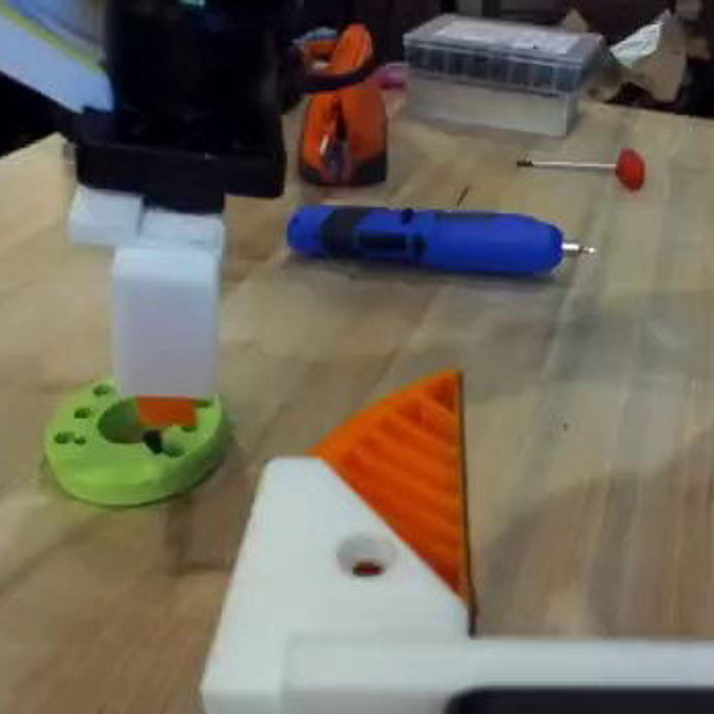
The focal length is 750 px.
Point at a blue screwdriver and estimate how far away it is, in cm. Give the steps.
Location: (438, 239)
Edge pixels: (287, 235), (581, 246)
Size in pixels = sqrt((581 - 287)**2 + (246 - 235)**2) = 294 px
True size ~ 22.9 cm
Distance from the camera = focal length * true size / size in pixels = 750 * 22.9 / 294 = 58.4 cm
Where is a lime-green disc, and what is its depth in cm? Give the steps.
Location: (120, 474)
Edge pixels: (46, 435), (221, 461)
Size in pixels = sqrt((221 - 46)**2 + (461 - 435)**2) = 177 px
True size ~ 8.6 cm
Distance from the camera = focal length * true size / size in pixels = 750 * 8.6 / 177 = 36.4 cm
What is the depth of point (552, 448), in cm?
41.7
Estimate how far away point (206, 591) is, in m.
0.330
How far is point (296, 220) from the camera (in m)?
0.553
